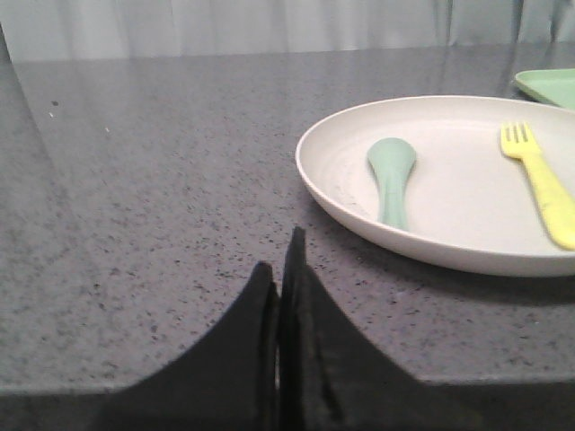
Point (22, 183) is at a depth of 0.346 m.
As the crow flies, point (450, 48) to point (502, 256) is 0.603 m.
Between point (532, 353) and point (216, 240), the object deeper in the scene is point (216, 240).
